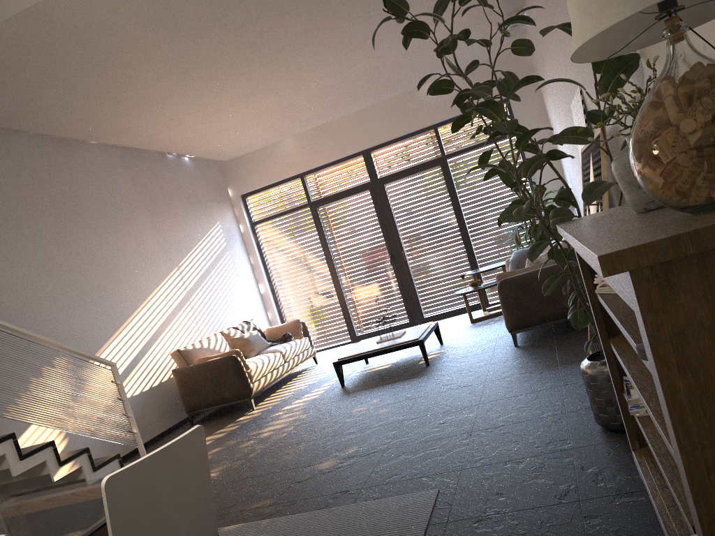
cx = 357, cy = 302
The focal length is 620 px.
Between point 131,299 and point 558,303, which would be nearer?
point 558,303

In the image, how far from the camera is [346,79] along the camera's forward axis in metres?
7.53

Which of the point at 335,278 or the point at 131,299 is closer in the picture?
the point at 131,299

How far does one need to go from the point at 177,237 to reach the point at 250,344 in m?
1.82

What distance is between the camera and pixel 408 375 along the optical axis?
6.34 metres

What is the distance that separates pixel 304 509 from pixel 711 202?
2949 millimetres

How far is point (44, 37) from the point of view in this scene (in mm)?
4329

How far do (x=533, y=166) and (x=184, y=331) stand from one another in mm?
6074

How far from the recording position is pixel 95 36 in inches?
179

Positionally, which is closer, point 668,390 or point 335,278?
point 668,390

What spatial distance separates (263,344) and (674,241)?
763 cm

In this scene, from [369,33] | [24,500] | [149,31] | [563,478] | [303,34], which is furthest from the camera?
[369,33]

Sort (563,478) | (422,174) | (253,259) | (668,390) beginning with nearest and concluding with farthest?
(668,390) < (563,478) < (422,174) < (253,259)

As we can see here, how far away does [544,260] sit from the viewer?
20.5 feet

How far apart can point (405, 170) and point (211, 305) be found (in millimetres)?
3607

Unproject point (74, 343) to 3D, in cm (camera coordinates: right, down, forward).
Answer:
(-285, 42, 623)

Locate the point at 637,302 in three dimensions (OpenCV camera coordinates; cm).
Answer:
(49, 0, 108)

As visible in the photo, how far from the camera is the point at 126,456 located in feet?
21.2

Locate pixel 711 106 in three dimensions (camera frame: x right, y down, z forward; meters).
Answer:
(0.63, -0.35, 1.11)

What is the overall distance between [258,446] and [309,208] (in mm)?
5579

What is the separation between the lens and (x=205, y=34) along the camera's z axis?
5074 mm

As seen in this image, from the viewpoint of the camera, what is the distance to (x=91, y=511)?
85.6 inches

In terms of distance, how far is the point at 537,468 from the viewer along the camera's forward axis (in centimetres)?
315
